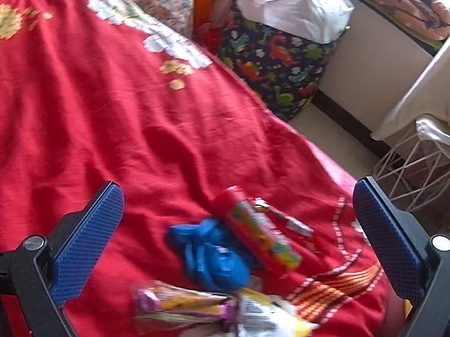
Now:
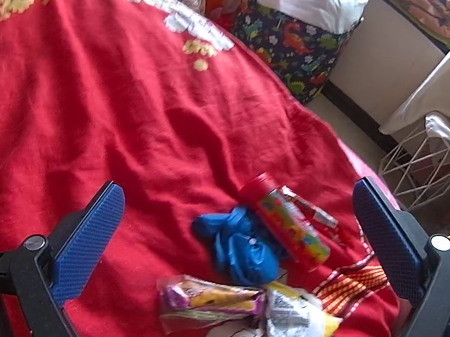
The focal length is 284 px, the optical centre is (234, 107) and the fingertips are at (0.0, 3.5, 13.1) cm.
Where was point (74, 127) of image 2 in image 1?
[56, 147]
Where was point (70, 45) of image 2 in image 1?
[53, 70]
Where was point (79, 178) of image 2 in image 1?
[61, 194]
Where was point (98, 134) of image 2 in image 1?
[77, 154]
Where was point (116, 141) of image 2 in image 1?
[95, 159]
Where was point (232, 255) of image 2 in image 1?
[201, 263]
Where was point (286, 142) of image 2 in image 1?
[260, 154]
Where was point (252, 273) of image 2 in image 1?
[221, 280]
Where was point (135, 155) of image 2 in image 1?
[112, 172]
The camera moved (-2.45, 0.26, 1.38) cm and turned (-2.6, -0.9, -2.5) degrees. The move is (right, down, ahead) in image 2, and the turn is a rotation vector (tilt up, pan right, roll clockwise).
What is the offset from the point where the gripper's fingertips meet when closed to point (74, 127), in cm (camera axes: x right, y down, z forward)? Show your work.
Match in image 1: (56, 147)
Lens distortion: too large to triangulate
Depth by eye ~ 19.5 cm
Right of the camera ~ -12.5 cm
Down from the camera ~ 1.5 cm
From the fingertips = (right, down, depth) - fingertips = (-12.5, 1.5, 19.5) - (0.0, 3.5, 13.1) = (-12.5, -2.0, 6.4) cm
Between the fingers? no
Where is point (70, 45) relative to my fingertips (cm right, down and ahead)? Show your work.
Match in image 1: (53, 70)
Lens distortion: too large to triangulate
Depth by eye ~ 25.8 cm
Right of the camera ~ -17.3 cm
Down from the camera ~ -6.6 cm
From the fingertips = (right, down, depth) - fingertips = (-17.3, -6.6, 25.8) - (0.0, 3.5, 13.1) = (-17.3, -10.1, 12.7) cm
Between the fingers? no
